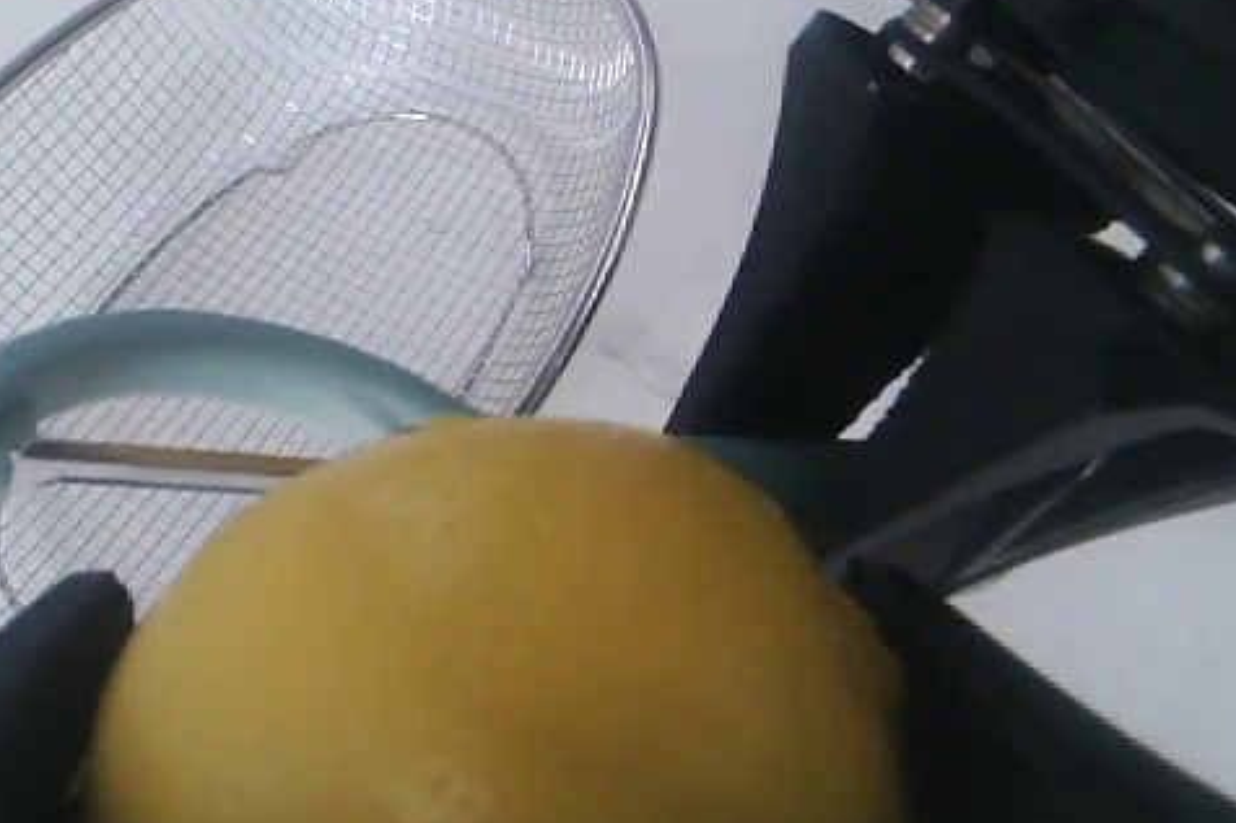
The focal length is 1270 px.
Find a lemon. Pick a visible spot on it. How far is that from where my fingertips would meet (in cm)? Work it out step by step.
Where the fingertips would meet: at (487, 659), depth ≈ 12.0 cm
Lemon: at (510, 715), depth ≈ 7.9 cm
Ahead = object depth - fingertip depth = 7.9 - 12.0 = -4.1 cm
Right of the fingertips ≈ 0.1 cm
Down from the fingertips ≈ -0.7 cm
Straight-line distance = √(ahead² + right² + down²) = √((-4.1)² + 0.1² + (-0.7)²) = 4.2 cm
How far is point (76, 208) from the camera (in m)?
0.429
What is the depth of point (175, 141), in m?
0.435
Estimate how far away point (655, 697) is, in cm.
8.2
